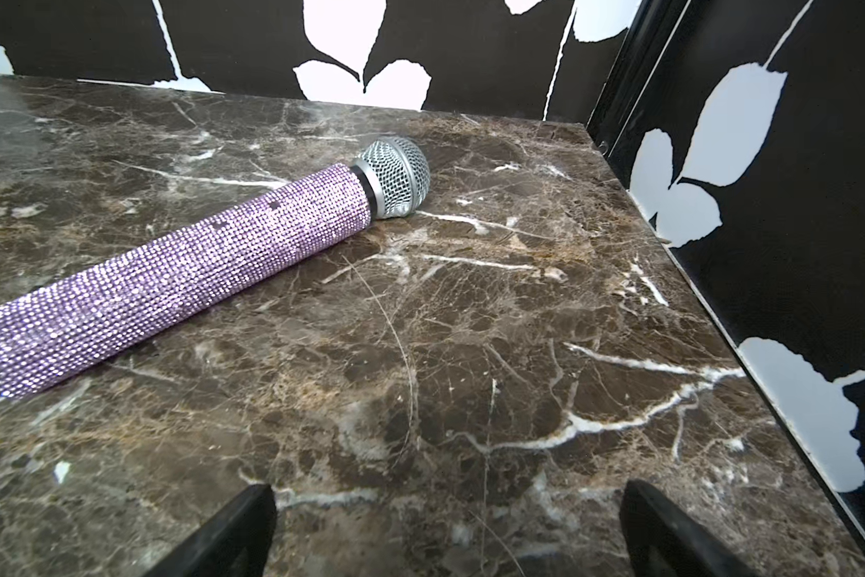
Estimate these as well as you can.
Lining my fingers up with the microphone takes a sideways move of 0.13 meters left.
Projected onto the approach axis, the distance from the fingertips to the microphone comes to 0.09 meters.
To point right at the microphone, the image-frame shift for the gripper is up.
